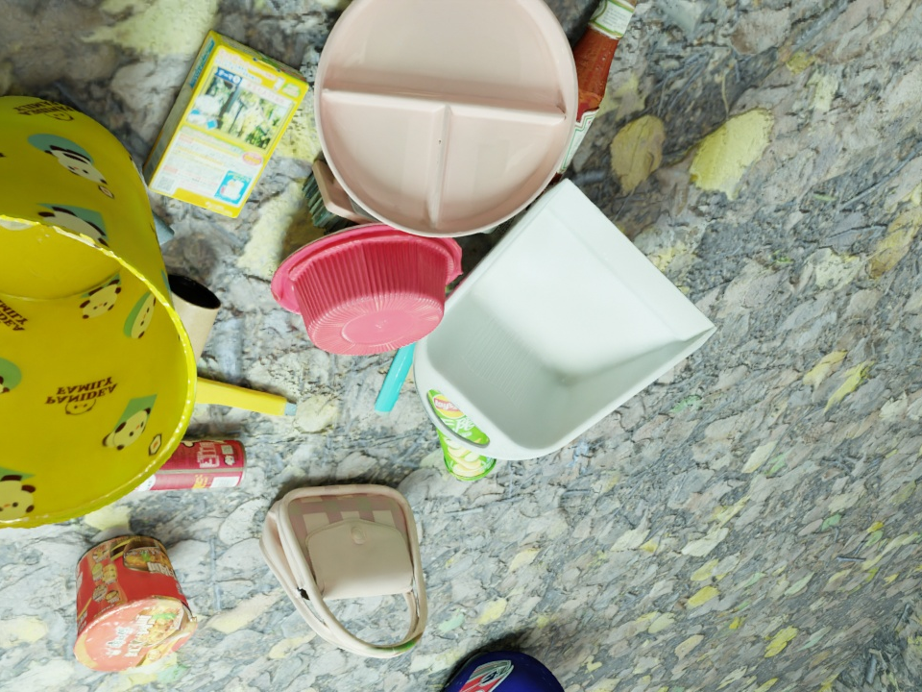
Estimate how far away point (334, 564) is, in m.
1.045
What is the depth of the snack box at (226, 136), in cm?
73.9
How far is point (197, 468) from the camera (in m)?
0.946
